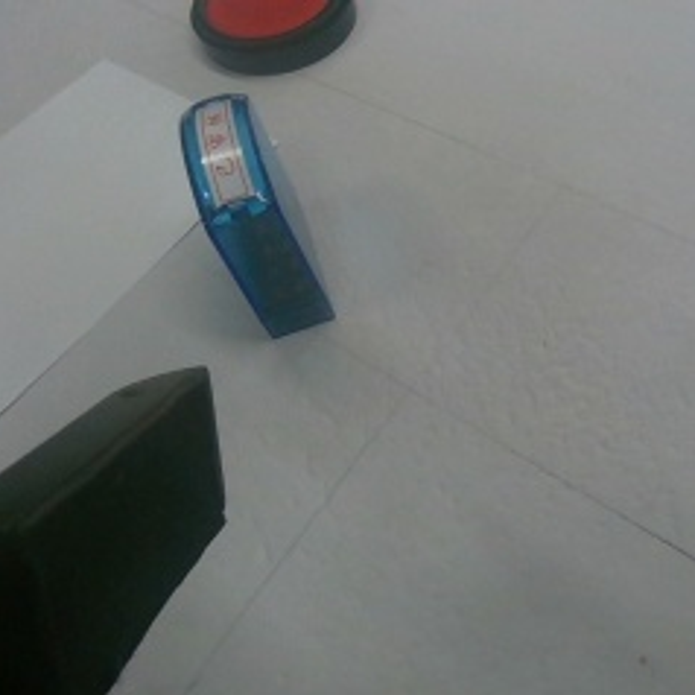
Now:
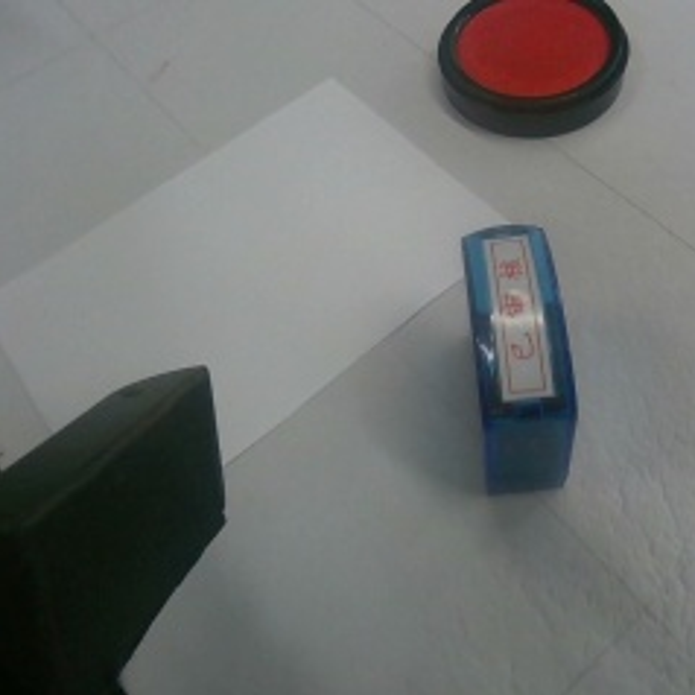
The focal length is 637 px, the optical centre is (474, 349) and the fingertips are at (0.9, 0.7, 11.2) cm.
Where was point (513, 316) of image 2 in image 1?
[216, 148]
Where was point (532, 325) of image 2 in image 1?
[232, 152]
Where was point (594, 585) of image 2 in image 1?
[367, 383]
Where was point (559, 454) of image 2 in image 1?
[304, 272]
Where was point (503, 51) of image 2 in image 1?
[246, 4]
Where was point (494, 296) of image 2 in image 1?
[202, 140]
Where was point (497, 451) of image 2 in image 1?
[241, 267]
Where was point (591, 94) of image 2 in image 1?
[325, 23]
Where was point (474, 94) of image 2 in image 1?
[225, 44]
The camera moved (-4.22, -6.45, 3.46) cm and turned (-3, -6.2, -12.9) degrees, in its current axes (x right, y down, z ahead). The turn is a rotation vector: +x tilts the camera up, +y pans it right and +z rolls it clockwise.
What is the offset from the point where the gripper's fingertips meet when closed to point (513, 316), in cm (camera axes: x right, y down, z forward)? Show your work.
Same point in image 1: (216, 148)
Lens distortion: small
Without the rotation = (216, 148) rotated by (3, 6.2, 12.9) degrees = (342, 74)
Disparity in y = 74 - 316 = -242 px
Pixels from centre = 74 - 349 = -275 px
Depth = (focal length · move down - pixels from centre · move ahead) / disparity = (637 · (-6.45) - (-275) · 3.46) / (-242) = (-4108.65 - (-951.5)) / (-242) = -3157.15 / (-242) = 13.0 cm
Right of the camera = (x - centre x) · depth / focal length = (513 - 474) · 13.0 / 637 = 0.8 cm
Down from the camera = (y - centre y) · depth / focal length = (316 - 349) · 13.0 / 637 = -0.7 cm
Offset = (right, down, depth) - fingertips = (0.8, -0.7, 13.0) - (0.9, 0.7, 11.2) = (-0.1, -1.4, 1.8) cm
Is that point where the fingertips would close? no
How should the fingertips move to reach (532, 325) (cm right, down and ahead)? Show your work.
Same point in image 1: (232, 152)
Lens distortion: small
Without the rotation = (232, 152) rotated by (3, 6.2, 12.9) degrees = (356, 80)
Disparity in y = 80 - 325 = -245 px
Pixels from centre = 80 - 349 = -269 px
Depth = (focal length · move down - pixels from centre · move ahead) / disparity = (637 · (-6.45) - (-269) · 3.46) / (-245) = (-4108.65 - (-930.74)) / (-245) = -3177.91 / (-245) = 13.0 cm
Right of the camera = (x - centre x) · depth / focal length = (532 - 474) · 13.0 / 637 = 1.2 cm
Down from the camera = (y - centre y) · depth / focal length = (325 - 349) · 13.0 / 637 = -0.5 cm
Offset = (right, down, depth) - fingertips = (1.2, -0.5, 13.0) - (0.9, 0.7, 11.2) = (0.3, -1.2, 1.8) cm
Is that point where the fingertips would close? no
